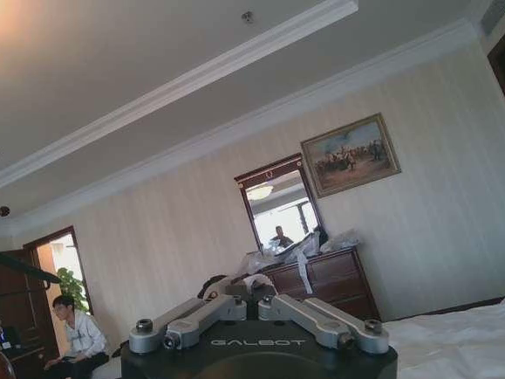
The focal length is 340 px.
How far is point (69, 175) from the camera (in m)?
3.931
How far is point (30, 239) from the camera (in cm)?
485.6
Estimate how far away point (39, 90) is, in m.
2.500
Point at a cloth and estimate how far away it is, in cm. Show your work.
Position in the image: (87, 340)
Endpoints: (85, 313), (86, 355)
Size in the image = √((86 − 85)² + (355 − 313)²) = 42 px
Physical size ≈ 43.2 cm
Distance = focal length × physical size / size in the image = 340 × 43.2 / 42 = 349.7 cm
